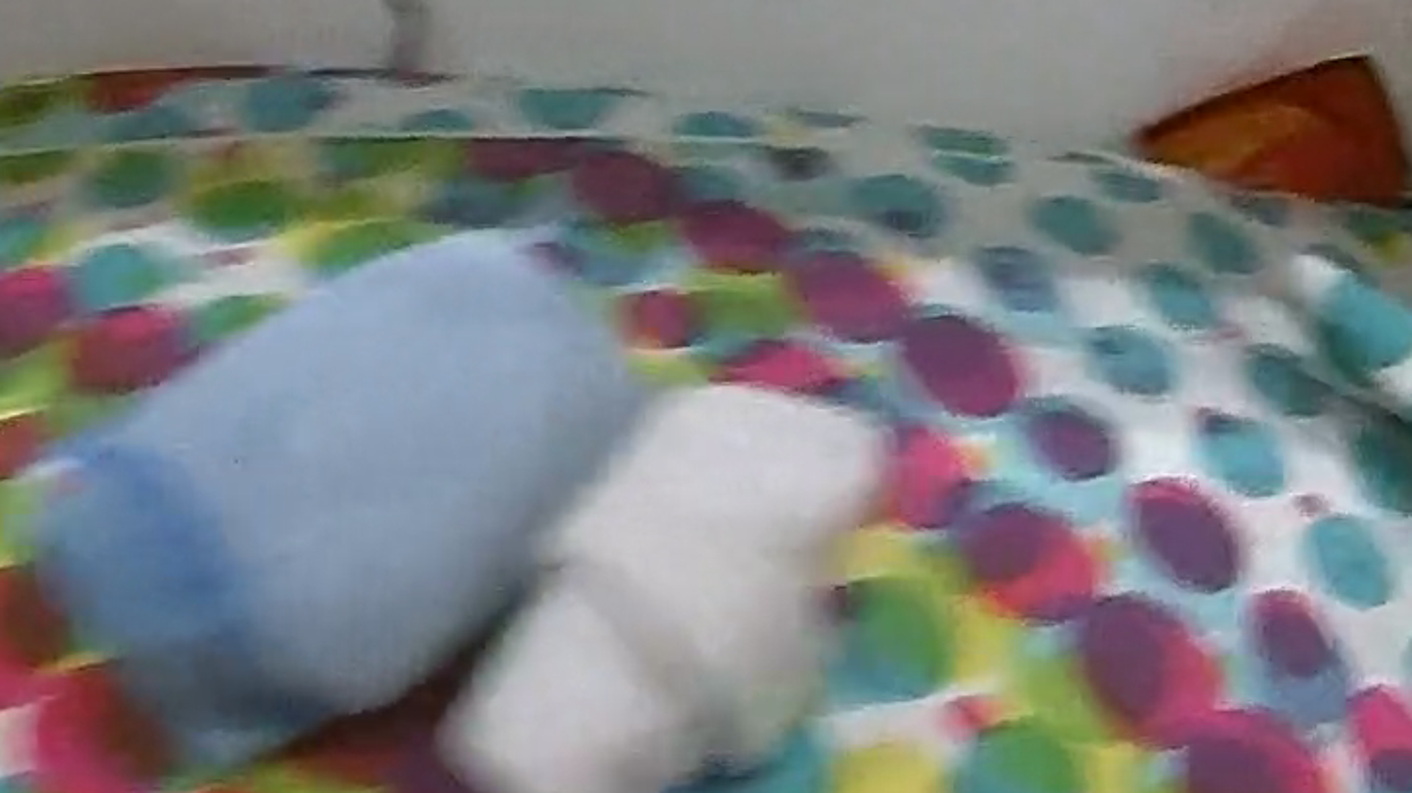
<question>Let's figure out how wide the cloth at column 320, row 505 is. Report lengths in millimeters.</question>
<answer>roughly 57 mm</answer>
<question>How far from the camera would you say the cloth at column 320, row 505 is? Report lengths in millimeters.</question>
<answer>roughly 160 mm</answer>
